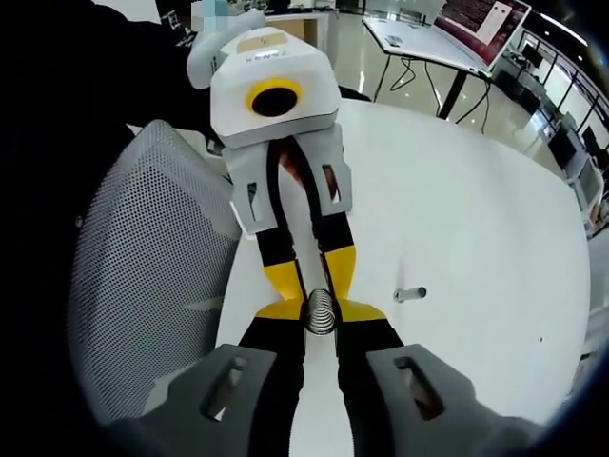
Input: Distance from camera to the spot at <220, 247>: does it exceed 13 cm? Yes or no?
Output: yes
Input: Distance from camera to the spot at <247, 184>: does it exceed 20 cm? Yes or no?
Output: no
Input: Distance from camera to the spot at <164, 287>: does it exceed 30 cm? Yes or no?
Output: no
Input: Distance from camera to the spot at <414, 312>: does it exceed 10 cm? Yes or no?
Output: yes
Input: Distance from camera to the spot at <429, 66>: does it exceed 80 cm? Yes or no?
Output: yes
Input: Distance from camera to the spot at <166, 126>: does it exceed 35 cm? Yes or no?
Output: no
